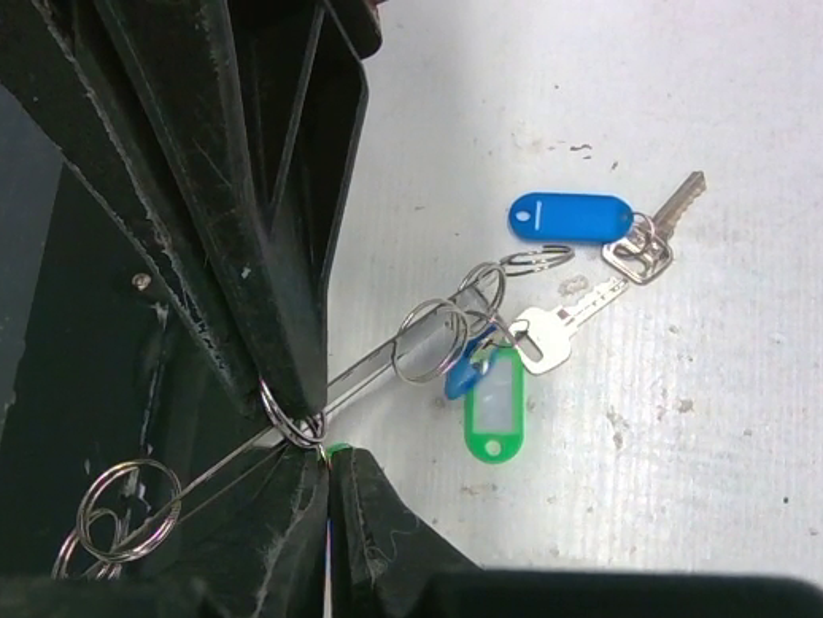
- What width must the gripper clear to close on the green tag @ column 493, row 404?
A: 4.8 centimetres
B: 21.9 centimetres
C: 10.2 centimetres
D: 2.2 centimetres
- D
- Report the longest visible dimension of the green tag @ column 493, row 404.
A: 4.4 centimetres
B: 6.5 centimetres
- A
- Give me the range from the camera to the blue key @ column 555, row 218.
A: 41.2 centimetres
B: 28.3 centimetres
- B
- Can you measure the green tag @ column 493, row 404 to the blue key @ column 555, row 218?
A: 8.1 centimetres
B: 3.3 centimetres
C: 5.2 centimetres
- A
